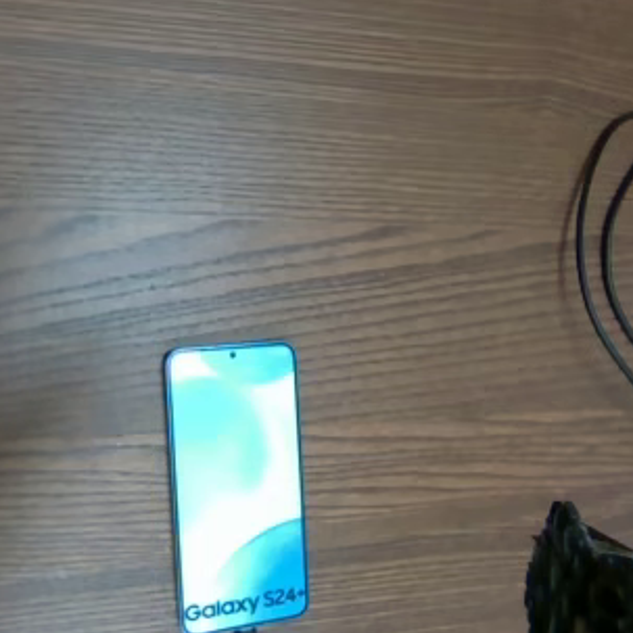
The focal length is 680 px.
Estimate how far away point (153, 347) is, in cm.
37.2
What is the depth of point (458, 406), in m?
0.43
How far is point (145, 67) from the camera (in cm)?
37.3
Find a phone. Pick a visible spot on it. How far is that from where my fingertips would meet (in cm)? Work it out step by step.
Where the fingertips would meet: pixel (211, 550), depth ≈ 9.5 cm
Phone: pixel (232, 416), depth ≈ 37.5 cm
Forward = object depth - fingertip depth = 37.5 - 9.5 = 28.0 cm
Right of the fingertips ≈ 0.9 cm
Down from the fingertips ≈ 2.5 cm
Straight-line distance = √(forward² + right² + down²) = √(28.0² + 0.9² + 2.5²) = 28.1 cm
